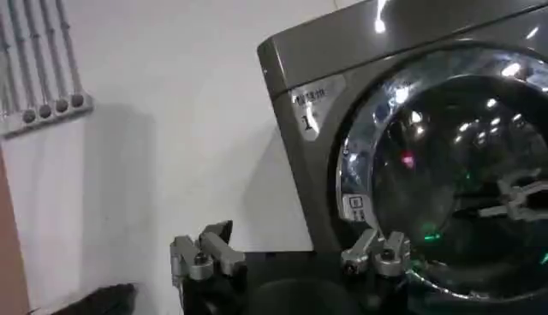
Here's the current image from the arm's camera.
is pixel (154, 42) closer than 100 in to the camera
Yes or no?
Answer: Yes.
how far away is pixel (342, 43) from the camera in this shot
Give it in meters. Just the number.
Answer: 0.648
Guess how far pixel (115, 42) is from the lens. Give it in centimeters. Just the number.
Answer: 166.0
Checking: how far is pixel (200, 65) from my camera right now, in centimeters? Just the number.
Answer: 157.9
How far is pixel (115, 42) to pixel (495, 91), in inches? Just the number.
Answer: 73.0
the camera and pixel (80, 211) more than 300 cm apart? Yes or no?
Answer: No.
